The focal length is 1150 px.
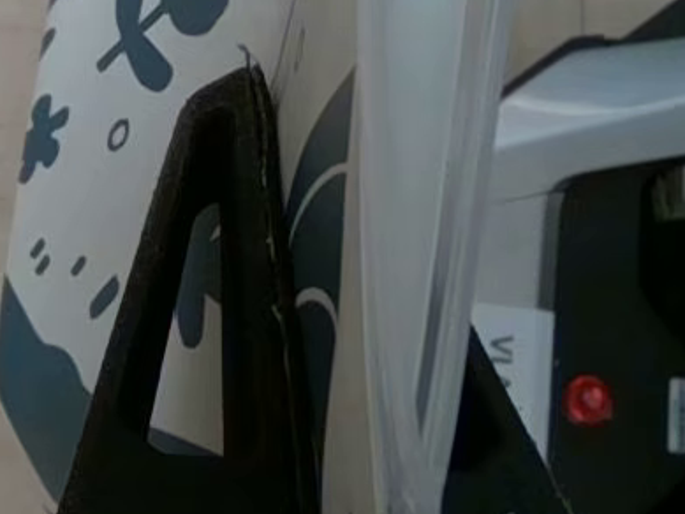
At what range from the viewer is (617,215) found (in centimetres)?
73.9

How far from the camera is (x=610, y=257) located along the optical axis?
729 mm

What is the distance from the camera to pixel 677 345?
728 mm

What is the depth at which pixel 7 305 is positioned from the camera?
0.605 ft

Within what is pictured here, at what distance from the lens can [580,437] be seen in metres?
0.703

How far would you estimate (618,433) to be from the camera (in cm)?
70.5

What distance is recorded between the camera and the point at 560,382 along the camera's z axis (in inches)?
27.79
